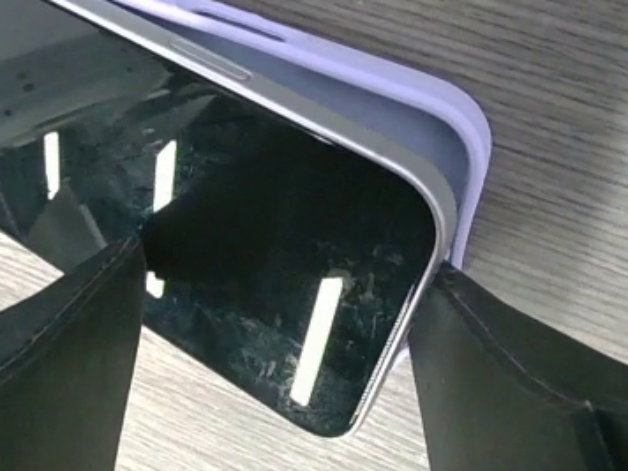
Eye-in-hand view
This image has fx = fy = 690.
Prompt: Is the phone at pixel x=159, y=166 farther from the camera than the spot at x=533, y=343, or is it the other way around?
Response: The phone at pixel x=159, y=166.

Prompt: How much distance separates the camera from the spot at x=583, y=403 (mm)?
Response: About 71 millimetres.

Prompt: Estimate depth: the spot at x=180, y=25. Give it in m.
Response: About 0.127 metres.

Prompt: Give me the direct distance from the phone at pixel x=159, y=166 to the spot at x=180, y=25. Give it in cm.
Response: About 2.8 centimetres.

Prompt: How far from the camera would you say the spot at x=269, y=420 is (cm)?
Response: About 20.2 centimetres.

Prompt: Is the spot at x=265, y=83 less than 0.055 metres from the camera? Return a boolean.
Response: False

